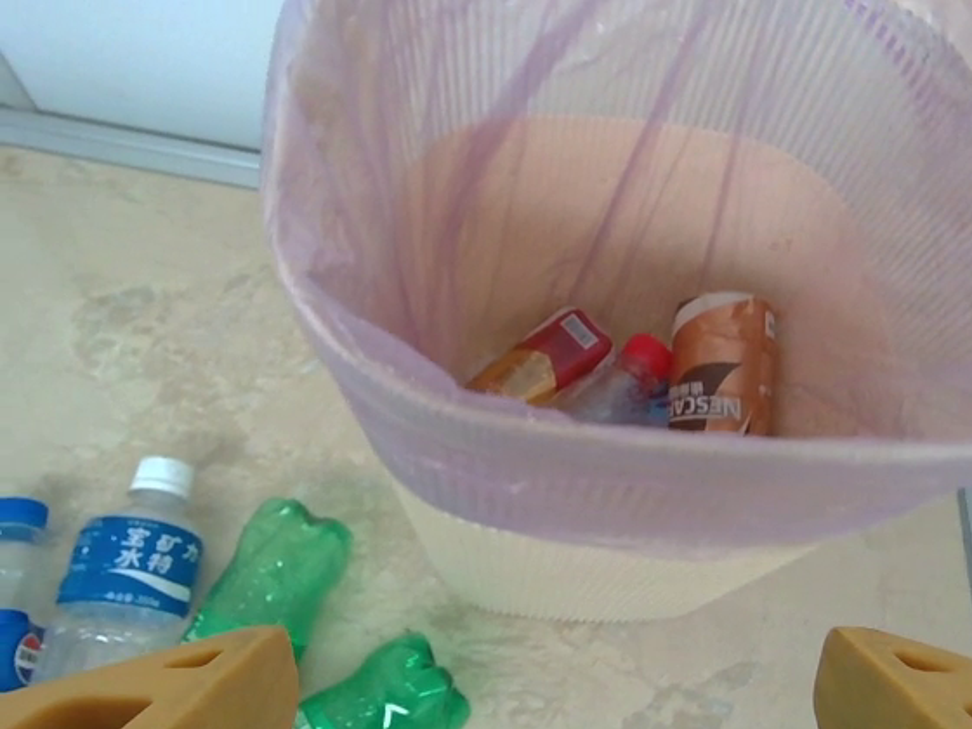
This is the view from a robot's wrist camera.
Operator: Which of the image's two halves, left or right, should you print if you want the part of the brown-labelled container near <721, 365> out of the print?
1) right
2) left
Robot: 2
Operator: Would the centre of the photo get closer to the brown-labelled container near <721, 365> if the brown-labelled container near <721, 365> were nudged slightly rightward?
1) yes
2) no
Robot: 2
